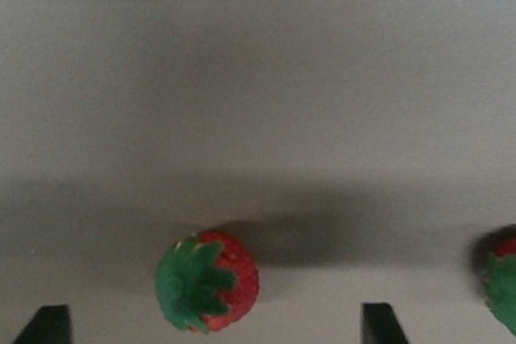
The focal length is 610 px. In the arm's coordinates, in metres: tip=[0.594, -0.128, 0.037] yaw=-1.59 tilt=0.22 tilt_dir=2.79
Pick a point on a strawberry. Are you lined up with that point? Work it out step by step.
Strawberry: pixel (207, 275)
Spot straight below the gripper: (227, 274)
Error right in the image ≈ -0.006 m
Error up in the image ≈ 0.000 m
Image right, in the arm's axes = (cos(yaw), sin(yaw)) = (cos(-1.59), sin(-1.59)) = (-0.019, -1.000)
Image up, in the arm's axes = (-sin(yaw), cos(yaw)) = (1.000, -0.019)
Move = error right · image right + error up · image up = -0.006 · (-0.019, -1.000) + 0.000 · (1.000, -0.019) = (0.000, 0.006) m
Target = tip + move = (0.594, -0.128) + (0.000, 0.006) = (0.594, -0.122) m
Distance to move = √(0.000² + 0.006²) = 0.006 m
Lined up (within 0.02 m)? 0.006 < 0.02, so yes
